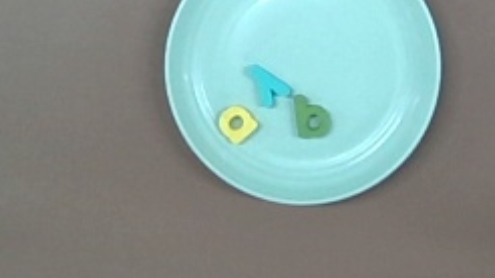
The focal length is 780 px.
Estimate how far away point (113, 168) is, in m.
0.600
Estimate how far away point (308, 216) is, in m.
0.601
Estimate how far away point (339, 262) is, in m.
0.605
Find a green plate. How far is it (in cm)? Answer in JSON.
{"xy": [304, 5], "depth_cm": 57.6}
